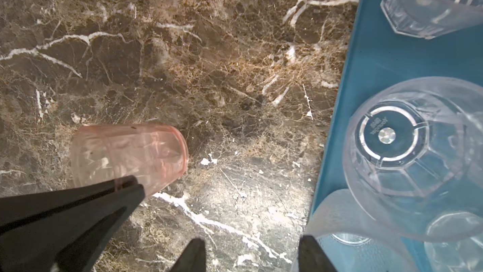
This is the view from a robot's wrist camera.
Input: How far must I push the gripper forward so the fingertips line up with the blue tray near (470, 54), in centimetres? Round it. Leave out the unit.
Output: 12
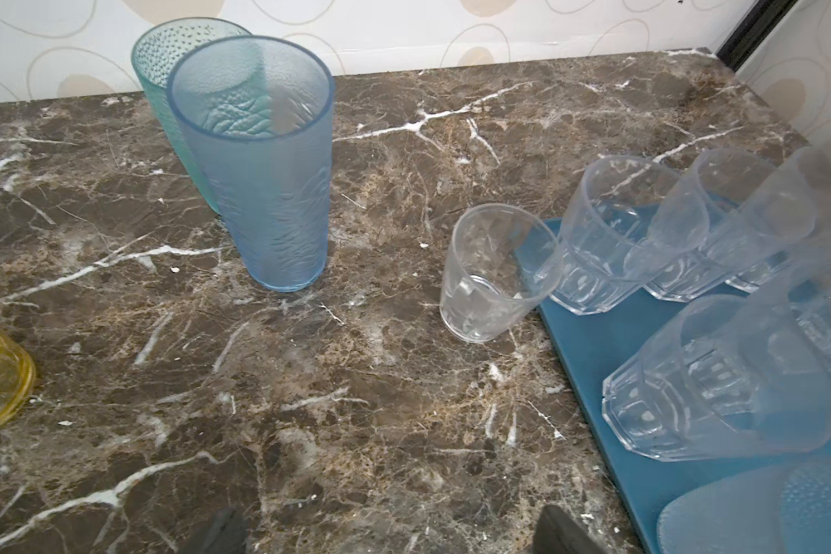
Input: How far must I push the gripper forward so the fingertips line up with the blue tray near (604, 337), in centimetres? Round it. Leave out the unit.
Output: 20
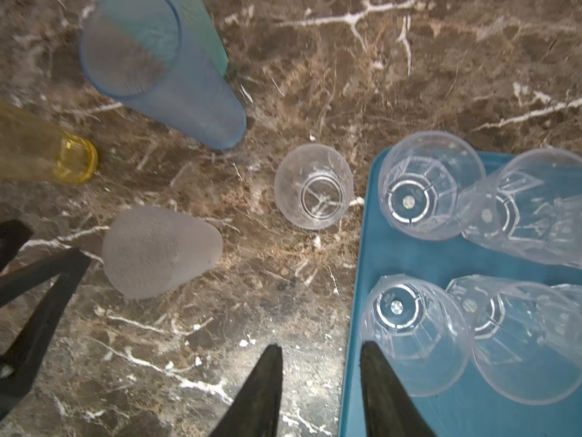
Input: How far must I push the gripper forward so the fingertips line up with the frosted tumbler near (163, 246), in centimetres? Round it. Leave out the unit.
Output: 12
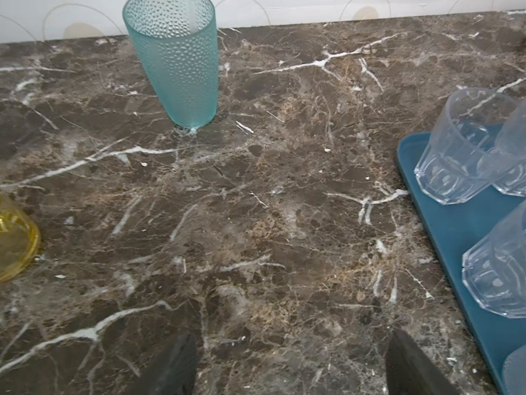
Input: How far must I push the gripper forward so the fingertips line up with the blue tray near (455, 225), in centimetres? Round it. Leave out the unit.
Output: 19
